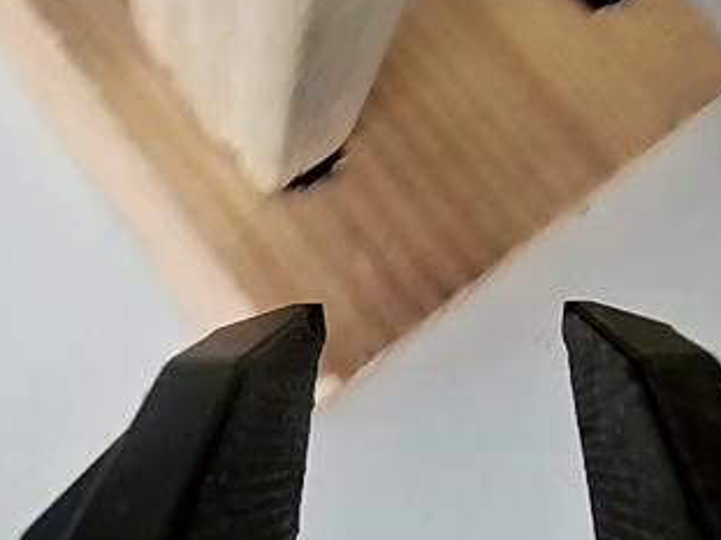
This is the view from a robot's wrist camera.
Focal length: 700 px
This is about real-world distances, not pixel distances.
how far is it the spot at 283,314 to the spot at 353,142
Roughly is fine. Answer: Around 7 centimetres.
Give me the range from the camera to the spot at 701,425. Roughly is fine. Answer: Around 6 centimetres.
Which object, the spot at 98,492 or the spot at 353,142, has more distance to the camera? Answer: The spot at 353,142.
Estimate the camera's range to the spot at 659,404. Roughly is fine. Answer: Around 7 centimetres.
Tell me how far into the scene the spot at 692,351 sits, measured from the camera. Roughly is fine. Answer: Around 7 centimetres.
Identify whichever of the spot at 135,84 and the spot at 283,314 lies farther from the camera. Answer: The spot at 135,84.
